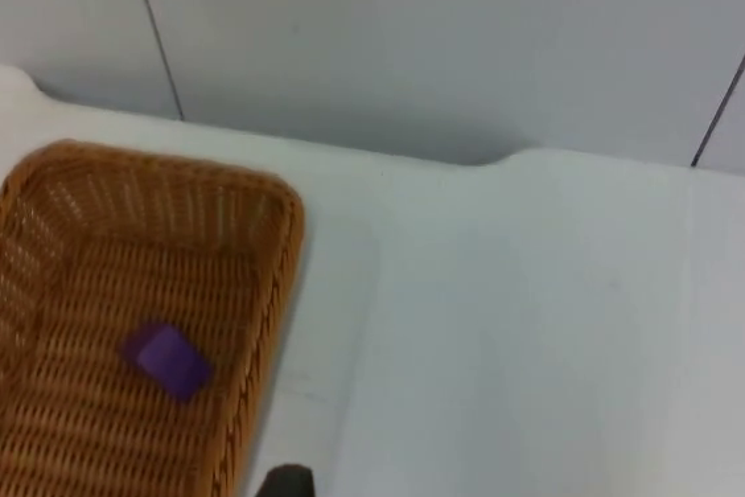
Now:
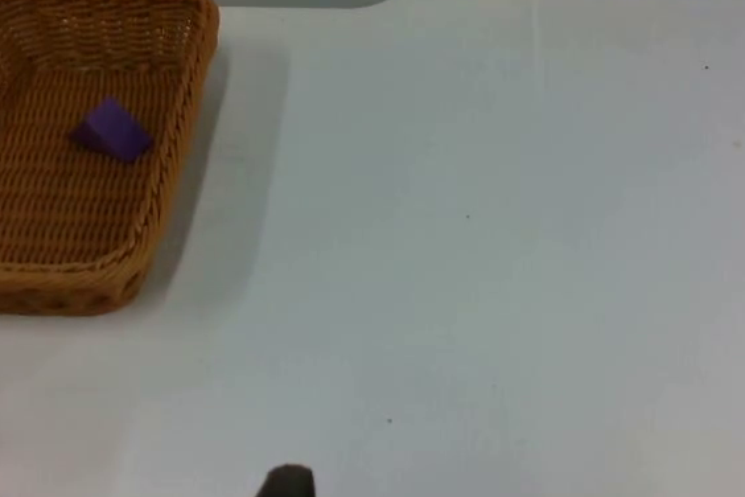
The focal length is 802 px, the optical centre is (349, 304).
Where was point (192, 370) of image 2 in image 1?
out of view
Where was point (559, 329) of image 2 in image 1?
out of view
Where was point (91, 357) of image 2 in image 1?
out of view
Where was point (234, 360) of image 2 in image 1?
out of view
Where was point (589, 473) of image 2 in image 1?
out of view
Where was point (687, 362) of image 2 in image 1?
out of view
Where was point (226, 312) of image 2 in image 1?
out of view
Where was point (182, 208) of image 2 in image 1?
[239, 479]
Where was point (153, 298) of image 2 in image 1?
out of view
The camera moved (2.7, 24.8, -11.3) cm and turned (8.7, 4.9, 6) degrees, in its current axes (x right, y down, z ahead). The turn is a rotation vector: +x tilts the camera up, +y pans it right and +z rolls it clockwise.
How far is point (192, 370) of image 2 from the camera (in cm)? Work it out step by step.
In image 1: out of view, so can't triangulate
Depth by eye ≈ 46.9 cm
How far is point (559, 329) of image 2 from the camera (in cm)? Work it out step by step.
In image 1: out of view, so can't triangulate
Depth by eye ≈ 47.7 cm
